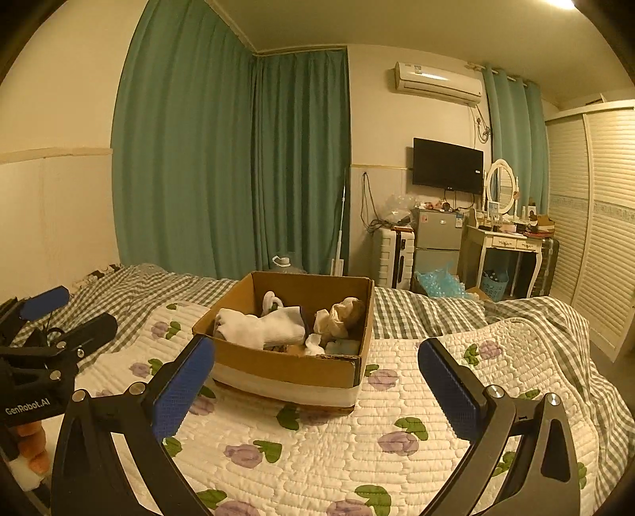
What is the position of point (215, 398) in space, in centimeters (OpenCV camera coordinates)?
(-14.9, 19.2, 29.9)

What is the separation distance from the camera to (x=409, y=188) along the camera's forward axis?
198.3 cm

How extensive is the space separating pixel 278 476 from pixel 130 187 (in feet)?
3.818

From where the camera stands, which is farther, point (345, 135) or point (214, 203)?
point (345, 135)

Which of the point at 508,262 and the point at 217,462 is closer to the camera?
the point at 217,462

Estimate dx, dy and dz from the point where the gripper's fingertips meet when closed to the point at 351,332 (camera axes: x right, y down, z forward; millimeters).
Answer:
(55, 72, 267)

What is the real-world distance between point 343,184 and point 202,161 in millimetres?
1264

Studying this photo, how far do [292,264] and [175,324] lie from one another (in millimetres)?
1907

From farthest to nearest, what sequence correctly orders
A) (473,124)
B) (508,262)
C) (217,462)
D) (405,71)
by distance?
1. (508,262)
2. (473,124)
3. (405,71)
4. (217,462)

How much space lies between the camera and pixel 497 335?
1.114 feet

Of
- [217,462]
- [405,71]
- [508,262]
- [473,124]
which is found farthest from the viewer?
[508,262]

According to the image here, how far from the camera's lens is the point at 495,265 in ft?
6.262

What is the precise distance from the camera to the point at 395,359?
367 mm

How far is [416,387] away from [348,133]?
7.053ft

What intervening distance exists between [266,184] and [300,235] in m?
0.583

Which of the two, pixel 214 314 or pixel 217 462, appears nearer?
pixel 217 462

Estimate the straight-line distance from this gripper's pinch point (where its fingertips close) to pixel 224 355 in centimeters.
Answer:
19.4

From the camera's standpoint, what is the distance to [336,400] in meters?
0.265

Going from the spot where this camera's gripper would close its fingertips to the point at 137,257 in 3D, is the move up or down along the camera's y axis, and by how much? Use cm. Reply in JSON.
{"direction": "up", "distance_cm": 8.2}

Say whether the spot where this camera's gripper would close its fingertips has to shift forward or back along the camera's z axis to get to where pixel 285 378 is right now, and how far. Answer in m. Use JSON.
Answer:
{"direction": "forward", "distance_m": 0.130}

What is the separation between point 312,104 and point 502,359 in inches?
92.29

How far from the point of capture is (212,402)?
0.292 m

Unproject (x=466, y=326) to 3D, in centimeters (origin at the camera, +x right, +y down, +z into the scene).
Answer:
(29.9, 11.9, 41.5)

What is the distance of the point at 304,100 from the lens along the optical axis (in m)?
1.934

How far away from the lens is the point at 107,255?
68.0 cm

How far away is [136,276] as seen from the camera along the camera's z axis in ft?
1.968

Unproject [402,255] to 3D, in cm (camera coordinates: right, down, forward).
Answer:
(64.2, -8.2, 177.1)
